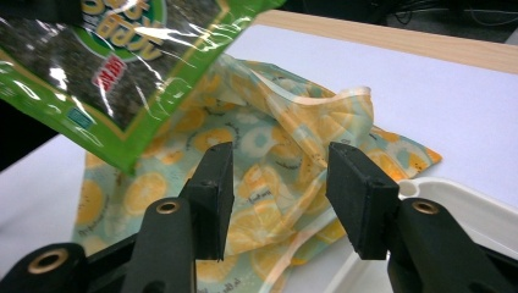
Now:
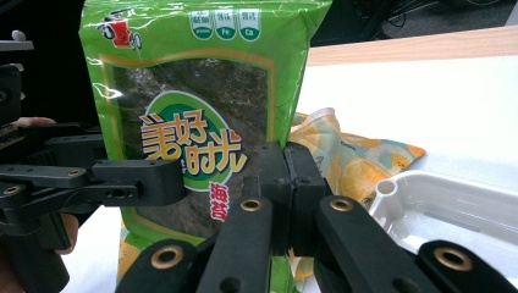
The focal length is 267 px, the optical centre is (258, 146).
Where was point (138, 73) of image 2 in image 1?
out of view
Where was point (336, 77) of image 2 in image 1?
[355, 56]
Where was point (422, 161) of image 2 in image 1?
[438, 168]
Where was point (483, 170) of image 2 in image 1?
[498, 191]
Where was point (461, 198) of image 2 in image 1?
[480, 217]
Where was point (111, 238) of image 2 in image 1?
[68, 175]
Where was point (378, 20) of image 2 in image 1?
[385, 11]
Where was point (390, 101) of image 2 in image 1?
[410, 97]
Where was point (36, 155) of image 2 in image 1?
out of view
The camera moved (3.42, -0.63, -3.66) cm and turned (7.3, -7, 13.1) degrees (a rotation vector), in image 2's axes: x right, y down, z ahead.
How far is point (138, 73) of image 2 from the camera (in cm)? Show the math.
Same point in image 1: out of view, so can't triangulate
Estimated depth ~ 11.3 cm
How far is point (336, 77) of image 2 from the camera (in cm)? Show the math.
Same point in image 1: (355, 56)
Lens distortion: small
Corrected for the turn = (355, 56) rotated by (-7.3, 7, -13.1) degrees = (369, 66)
Shift in x = 369 - 336 = 33 px
Pixels from centre = 369 - 258 = 111 px
Depth = (focal length * move right - pixels from centre * move ahead) / shift = (267 * 3.42 - 111 * (-3.66)) / 33 = (913.14 - (-406.26)) / 33 = 1319.4 / 33 = 40.0 cm
